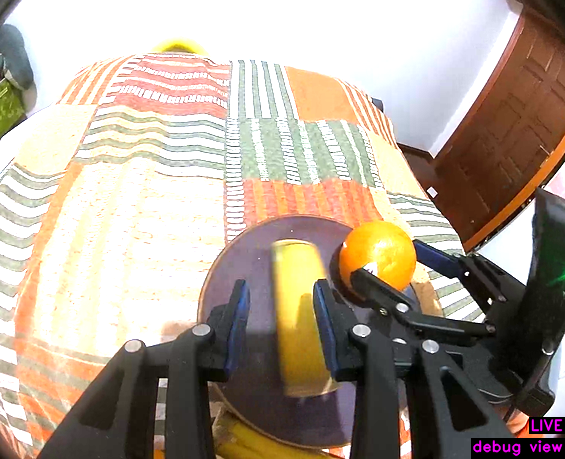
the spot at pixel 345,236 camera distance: 210 mm
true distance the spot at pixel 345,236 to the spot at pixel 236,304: 142 mm
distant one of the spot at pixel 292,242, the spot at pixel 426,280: the spot at pixel 426,280
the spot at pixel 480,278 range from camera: 124 mm
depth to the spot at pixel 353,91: 404 mm
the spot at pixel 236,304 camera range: 94 mm
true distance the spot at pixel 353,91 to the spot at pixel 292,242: 395 mm
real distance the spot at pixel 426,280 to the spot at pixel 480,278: 105 mm
